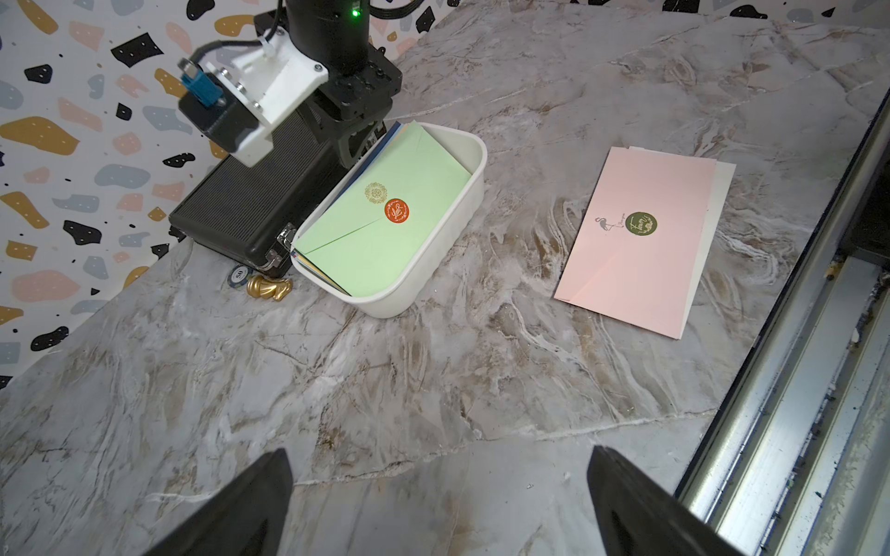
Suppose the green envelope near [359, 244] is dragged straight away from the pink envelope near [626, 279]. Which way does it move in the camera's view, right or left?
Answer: left
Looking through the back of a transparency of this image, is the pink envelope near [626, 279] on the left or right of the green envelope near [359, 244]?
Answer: left
